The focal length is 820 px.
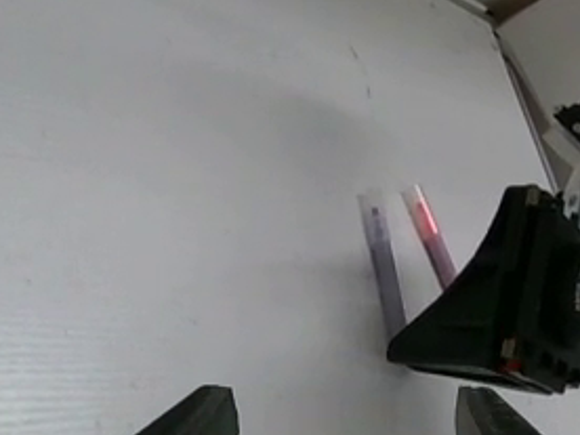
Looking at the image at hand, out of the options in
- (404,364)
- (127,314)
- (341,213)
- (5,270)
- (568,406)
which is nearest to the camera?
(5,270)

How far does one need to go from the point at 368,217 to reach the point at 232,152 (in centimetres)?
10.9

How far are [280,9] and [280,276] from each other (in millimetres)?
208

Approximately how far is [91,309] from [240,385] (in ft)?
0.265

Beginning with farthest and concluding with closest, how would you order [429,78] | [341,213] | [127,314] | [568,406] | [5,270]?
[429,78] → [568,406] → [341,213] → [127,314] → [5,270]

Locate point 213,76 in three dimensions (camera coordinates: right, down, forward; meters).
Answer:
(-0.042, -0.078, 0.485)

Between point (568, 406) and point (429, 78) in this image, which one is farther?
point (429, 78)

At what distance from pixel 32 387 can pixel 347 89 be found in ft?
1.101

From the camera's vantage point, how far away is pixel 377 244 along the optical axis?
20.44 inches

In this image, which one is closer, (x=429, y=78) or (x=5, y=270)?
(x=5, y=270)

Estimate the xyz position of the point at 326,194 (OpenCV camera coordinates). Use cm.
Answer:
(2.3, -1.3, 51.1)

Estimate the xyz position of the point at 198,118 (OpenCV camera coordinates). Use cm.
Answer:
(-4.8, -5.2, 45.9)

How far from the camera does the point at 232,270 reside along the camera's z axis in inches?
16.66

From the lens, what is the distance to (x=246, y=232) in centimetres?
44.4

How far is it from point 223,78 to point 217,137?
4.5 centimetres

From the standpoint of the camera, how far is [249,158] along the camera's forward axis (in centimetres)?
47.3

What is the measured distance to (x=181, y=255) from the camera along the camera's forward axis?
0.404 meters

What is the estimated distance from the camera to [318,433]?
41.0cm

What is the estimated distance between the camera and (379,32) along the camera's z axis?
65.8 centimetres

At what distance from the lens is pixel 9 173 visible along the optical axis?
360 millimetres

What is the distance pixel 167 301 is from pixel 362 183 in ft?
0.653

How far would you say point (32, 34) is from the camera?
40.5 centimetres

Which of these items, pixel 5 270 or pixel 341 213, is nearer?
pixel 5 270
